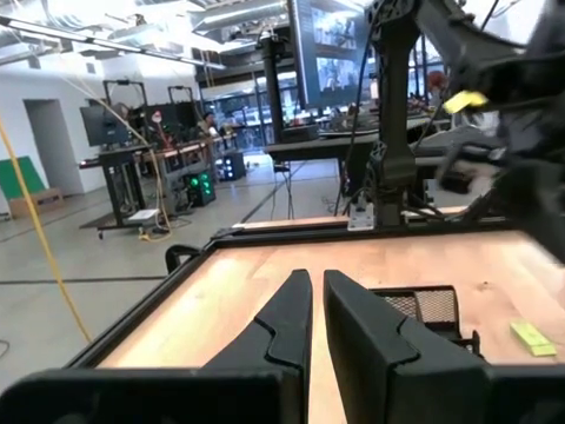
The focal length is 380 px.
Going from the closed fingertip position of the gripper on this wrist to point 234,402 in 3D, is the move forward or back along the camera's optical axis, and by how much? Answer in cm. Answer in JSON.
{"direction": "back", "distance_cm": 7.4}

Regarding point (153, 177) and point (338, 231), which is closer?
point (338, 231)

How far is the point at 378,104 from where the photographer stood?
67.1 cm

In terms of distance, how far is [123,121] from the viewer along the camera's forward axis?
4.311m

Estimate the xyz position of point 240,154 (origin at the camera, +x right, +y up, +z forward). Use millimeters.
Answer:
(-604, 818, 5487)

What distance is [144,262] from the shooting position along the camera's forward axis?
339.1cm

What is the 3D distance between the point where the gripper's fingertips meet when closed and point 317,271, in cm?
54.1

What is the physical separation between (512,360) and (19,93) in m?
6.711

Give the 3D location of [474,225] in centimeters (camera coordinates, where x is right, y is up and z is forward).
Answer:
(35.8, -2.5, 71.1)

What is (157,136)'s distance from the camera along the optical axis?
4.664 meters

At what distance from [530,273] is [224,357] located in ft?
1.946

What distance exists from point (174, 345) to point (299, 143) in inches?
41.06

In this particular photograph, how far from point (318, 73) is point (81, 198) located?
18.733 feet

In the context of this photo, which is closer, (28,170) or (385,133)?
(385,133)

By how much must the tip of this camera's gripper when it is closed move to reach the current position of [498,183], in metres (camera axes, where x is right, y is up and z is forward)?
(0.166, 0.043, 0.199)

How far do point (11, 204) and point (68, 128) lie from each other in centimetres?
139.0

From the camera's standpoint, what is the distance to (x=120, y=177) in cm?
446.5

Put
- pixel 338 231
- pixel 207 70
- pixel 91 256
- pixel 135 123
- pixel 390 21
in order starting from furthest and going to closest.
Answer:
pixel 207 70, pixel 135 123, pixel 91 256, pixel 338 231, pixel 390 21

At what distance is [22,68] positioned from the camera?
5378 mm

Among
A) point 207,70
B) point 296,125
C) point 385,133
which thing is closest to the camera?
point 385,133

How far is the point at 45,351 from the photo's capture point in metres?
2.188

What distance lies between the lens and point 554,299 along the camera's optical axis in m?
0.462

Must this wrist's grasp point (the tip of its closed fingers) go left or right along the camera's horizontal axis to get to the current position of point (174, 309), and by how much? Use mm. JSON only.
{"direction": "left", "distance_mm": 174}

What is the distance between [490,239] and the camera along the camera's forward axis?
2.187 feet

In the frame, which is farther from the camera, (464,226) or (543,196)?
(464,226)

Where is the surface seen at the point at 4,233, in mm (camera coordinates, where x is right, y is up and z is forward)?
(-3775, -295, 5058)

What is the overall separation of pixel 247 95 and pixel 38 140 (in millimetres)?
3278
